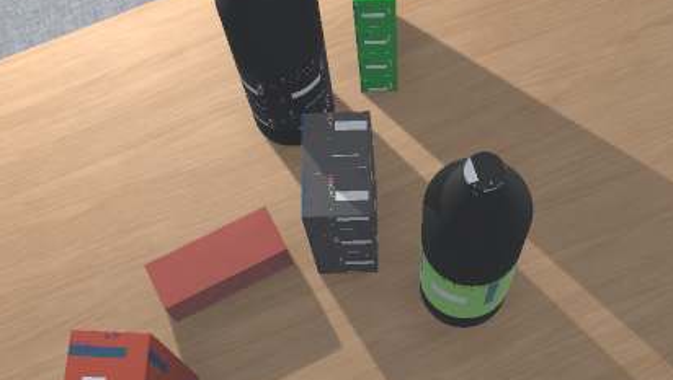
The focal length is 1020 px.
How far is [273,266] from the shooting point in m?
1.02

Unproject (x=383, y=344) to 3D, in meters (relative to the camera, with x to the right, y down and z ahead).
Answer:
(0.047, 0.155, 1.008)

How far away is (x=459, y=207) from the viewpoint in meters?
0.77

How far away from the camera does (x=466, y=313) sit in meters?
0.95

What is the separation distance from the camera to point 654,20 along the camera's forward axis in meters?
1.12

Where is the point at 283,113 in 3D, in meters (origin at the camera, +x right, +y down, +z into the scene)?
(-0.052, -0.075, 1.015)

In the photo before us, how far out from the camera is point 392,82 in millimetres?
1086

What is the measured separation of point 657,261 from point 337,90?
0.38 meters

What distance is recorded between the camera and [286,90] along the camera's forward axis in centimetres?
97.0

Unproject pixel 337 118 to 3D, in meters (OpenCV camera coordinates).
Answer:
(0.001, -0.063, 0.907)

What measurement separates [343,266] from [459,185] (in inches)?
11.01

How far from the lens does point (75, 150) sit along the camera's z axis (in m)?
1.11

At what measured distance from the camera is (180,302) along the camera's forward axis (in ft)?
3.23

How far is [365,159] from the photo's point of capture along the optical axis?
891 mm

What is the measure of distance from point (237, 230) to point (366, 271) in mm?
138
